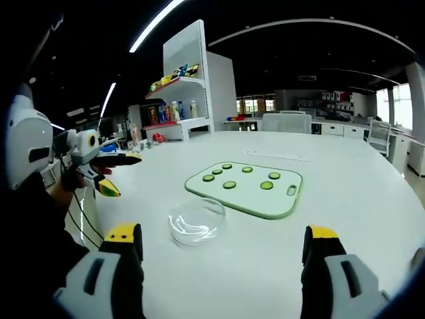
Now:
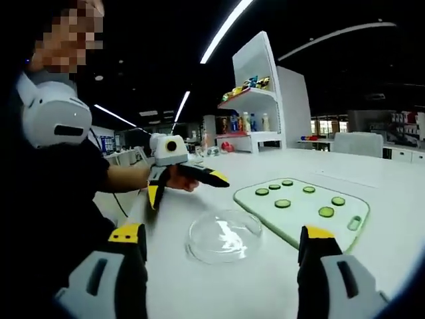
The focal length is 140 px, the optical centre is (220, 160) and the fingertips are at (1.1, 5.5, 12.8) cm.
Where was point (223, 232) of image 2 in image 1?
[194, 218]
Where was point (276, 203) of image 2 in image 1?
[224, 185]
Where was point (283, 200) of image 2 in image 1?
[228, 182]
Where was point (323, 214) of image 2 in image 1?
[264, 187]
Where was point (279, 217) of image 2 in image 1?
[230, 196]
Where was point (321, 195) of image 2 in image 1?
[259, 173]
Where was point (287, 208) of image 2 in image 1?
[234, 188]
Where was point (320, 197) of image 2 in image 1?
[258, 174]
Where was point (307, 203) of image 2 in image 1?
[249, 181]
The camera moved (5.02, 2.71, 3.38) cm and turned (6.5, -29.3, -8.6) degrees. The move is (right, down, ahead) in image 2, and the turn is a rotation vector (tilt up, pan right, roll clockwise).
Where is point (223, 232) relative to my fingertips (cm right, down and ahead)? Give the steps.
Same point in image 1: (194, 218)
Lens distortion: too large to triangulate
Estimated depth ~ 19.8 cm
Right of the camera ~ 0.4 cm
Down from the camera ~ 11.2 cm
Offset = (right, down, depth) - fingertips = (0.4, 11.2, 19.8) - (1.1, 5.5, 12.8) = (-0.7, 5.7, 7.0) cm
Between the fingers? no
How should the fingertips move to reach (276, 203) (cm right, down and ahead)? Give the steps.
Same point in image 1: (224, 185)
Lens distortion: too large to triangulate
Estimated depth ~ 25.0 cm
Right of the camera ~ 10.9 cm
Down from the camera ~ 8.5 cm
Offset = (right, down, depth) - fingertips = (10.9, 8.5, 25.0) - (1.1, 5.5, 12.8) = (9.8, 3.0, 12.2) cm
Between the fingers? no
